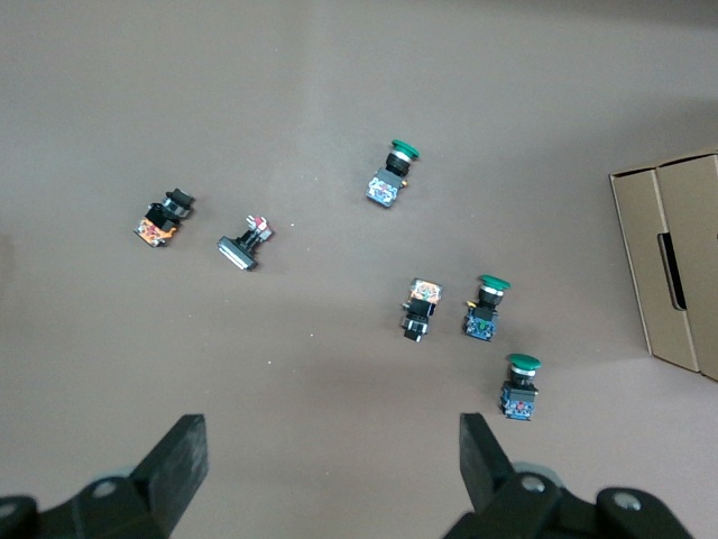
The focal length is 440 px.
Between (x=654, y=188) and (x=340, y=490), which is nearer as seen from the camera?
(x=654, y=188)

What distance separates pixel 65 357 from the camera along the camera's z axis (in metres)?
0.583

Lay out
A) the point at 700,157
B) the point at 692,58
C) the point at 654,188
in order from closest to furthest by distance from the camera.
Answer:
the point at 700,157
the point at 654,188
the point at 692,58

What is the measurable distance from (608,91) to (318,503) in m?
0.657

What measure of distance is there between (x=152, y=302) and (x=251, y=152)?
239 millimetres

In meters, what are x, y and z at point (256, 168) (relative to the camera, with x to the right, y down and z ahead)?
(-0.135, -0.131, 0.557)

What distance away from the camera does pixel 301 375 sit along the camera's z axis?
57.6cm

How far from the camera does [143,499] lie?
0.111 metres

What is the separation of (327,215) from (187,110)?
0.734 feet

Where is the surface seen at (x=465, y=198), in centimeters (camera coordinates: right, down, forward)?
(13.2, -9.3, 55.3)

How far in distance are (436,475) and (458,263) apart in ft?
0.939

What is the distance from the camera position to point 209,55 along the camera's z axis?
549 mm

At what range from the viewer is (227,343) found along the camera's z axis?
575 mm

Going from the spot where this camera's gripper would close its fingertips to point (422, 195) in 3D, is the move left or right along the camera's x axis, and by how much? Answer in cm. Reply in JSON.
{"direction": "right", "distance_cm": 8.8}

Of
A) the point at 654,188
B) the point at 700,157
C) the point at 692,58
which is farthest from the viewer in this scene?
the point at 692,58

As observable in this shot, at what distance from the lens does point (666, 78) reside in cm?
53.6

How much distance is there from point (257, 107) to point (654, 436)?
673 mm

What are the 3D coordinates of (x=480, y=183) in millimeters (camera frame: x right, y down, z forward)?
(151, -111, 551)

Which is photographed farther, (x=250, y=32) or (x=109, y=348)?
(x=109, y=348)

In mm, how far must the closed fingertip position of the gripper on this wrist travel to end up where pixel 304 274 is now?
410

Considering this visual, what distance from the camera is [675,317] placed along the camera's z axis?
49.3 centimetres

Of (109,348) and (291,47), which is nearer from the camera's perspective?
(291,47)

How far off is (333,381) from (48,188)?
45.4 centimetres

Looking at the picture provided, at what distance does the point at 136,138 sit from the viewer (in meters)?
0.559

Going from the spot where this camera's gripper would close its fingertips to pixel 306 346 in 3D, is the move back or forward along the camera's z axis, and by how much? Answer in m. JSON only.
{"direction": "forward", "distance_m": 0.409}

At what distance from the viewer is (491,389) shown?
0.569m

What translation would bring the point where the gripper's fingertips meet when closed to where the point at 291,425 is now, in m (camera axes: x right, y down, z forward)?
(-0.084, 0.146, 0.418)
